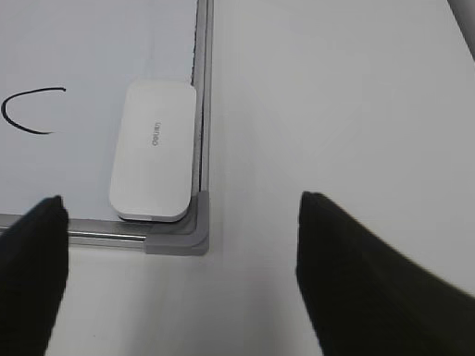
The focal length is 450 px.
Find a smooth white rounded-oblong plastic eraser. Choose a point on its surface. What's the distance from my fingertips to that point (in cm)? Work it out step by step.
Where the fingertips would meet: at (181, 226), depth ≈ 12.1 cm
Smooth white rounded-oblong plastic eraser: at (152, 171), depth ≈ 35.7 cm
Forward = object depth - fingertip depth = 35.7 - 12.1 = 23.6 cm
Right of the fingertips ≈ -2.6 cm
Down from the fingertips ≈ 0.7 cm
Straight-line distance = sqrt(forward^2 + right^2 + down^2) = sqrt(23.6^2 + (-2.6)^2 + 0.7^2) = 23.8 cm
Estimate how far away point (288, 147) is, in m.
0.402
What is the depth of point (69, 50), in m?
0.460
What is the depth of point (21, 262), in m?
0.088
